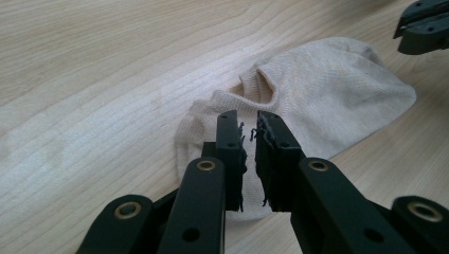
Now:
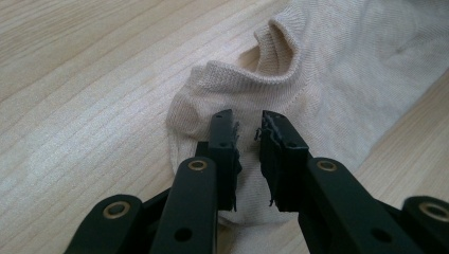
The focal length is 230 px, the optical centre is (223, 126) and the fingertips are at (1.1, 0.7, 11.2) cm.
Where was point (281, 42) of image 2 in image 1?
[263, 84]
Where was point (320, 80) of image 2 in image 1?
[291, 114]
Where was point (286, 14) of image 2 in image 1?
[268, 66]
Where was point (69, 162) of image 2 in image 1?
[92, 155]
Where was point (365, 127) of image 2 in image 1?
[316, 151]
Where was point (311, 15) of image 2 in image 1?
[288, 68]
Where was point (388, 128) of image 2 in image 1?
[332, 155]
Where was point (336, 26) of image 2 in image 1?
[307, 78]
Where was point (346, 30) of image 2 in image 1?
[315, 81]
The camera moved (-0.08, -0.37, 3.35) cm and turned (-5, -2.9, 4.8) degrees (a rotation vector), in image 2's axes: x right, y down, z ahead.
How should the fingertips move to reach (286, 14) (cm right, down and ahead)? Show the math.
Match in image 1: (268, 66)
Lens distortion: small, but the point shifts too little to triangulate reliably
Estimated depth: about 10.3 cm
Right of the camera = (x - centre x) * depth / focal length = (286 - 223) * 10.3 / 230 = 2.8 cm
Down from the camera = (y - centre y) * depth / focal length = (14 - 126) * 10.3 / 230 = -5.0 cm
Offset = (right, down, depth) - fingertips = (2.8, -5.0, 10.3) - (1.1, 0.7, 11.2) = (1.7, -5.7, -0.9) cm
Between the fingers? no
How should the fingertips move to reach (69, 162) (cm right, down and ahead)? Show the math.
Match in image 1: (92, 155)
Lens distortion: small
With the camera's turn undone = (92, 155) rotated by (5, 2.9, -4.8) degrees = (110, 144)
Disparity in x = 110 - 69 = 41 px
Pixels from centre = 110 - 223 = -113 px
Depth = (focal length * move right - pixels from centre * move ahead) / disparity = (230 * (-0.08) - (-113) * 3.35) / 41 = (-18.4 - (-378.55)) / 41 = 360.15 / 41 = 8.8 cm
Right of the camera = (x - centre x) * depth / focal length = (69 - 223) * 8.8 / 230 = -5.9 cm
Down from the camera = (y - centre y) * depth / focal length = (162 - 126) * 8.8 / 230 = 1.4 cm
Offset = (right, down, depth) - fingertips = (-5.9, 1.4, 8.8) - (1.1, 0.7, 11.2) = (-7.0, 0.7, -2.4) cm
Between the fingers? no
